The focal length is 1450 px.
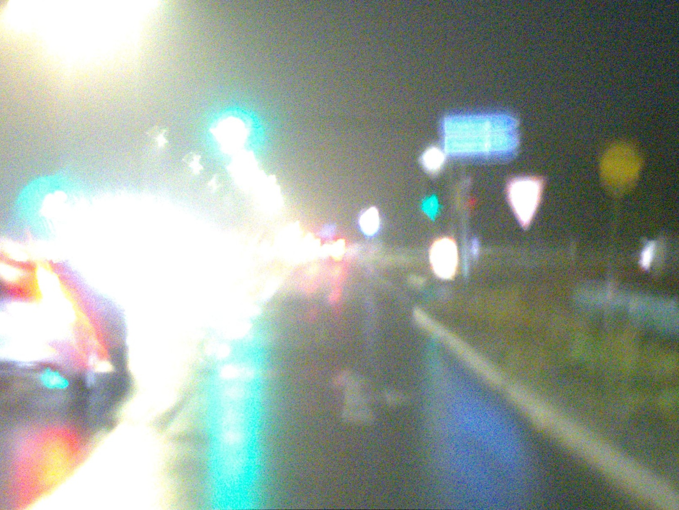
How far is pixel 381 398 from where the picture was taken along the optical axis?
46.0 ft

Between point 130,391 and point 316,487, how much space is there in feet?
18.5

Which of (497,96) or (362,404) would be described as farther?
(497,96)

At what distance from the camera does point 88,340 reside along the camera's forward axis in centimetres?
1351

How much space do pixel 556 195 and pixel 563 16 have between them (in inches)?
232

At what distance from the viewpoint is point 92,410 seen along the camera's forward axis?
13.1m

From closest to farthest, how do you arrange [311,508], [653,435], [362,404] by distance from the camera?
[311,508], [653,435], [362,404]

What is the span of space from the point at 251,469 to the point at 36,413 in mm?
3091

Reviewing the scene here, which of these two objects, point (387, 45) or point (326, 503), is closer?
point (326, 503)

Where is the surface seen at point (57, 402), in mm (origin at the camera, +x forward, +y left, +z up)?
(12631, 2449, -1273)

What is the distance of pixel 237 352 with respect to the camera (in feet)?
64.4

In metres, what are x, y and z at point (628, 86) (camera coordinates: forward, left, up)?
(47.98, -9.55, 5.53)

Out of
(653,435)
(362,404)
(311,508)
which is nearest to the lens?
(311,508)

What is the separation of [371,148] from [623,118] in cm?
841

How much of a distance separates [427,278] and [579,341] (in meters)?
28.2

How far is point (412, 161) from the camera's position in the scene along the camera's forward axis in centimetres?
5056

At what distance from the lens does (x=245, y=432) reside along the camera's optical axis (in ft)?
37.9

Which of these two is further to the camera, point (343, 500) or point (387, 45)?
point (387, 45)

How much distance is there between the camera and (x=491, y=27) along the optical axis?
4816 cm

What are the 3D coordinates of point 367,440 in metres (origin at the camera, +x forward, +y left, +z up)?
(11.18, -0.21, -1.41)

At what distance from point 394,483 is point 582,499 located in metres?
1.34

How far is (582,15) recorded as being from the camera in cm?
4783

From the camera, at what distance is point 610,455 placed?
1004 cm
